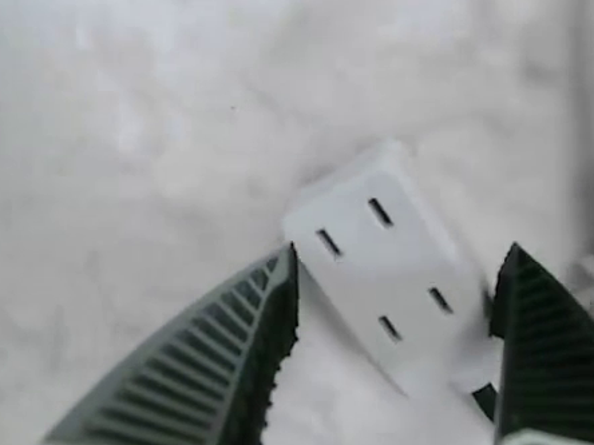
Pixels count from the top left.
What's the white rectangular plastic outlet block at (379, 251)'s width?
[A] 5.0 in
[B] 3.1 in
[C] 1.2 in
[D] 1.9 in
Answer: C
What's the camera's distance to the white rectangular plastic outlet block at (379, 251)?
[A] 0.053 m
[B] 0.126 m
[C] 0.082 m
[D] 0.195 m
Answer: B
